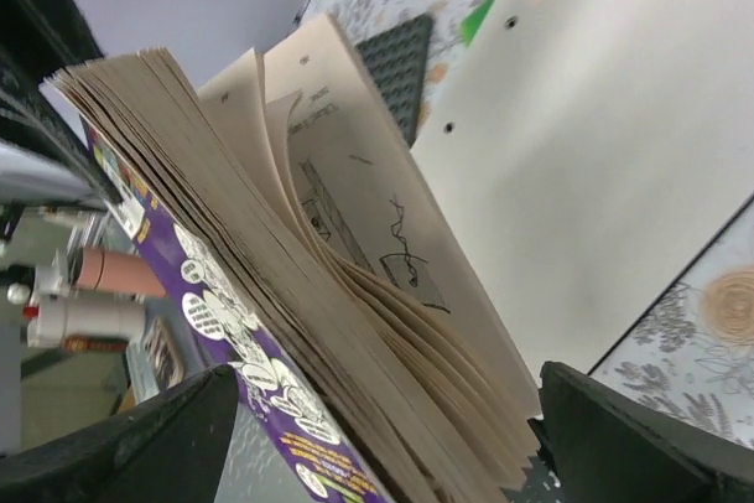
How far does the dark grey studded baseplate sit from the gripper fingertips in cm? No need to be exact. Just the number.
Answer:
45
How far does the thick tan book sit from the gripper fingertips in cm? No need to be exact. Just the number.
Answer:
8
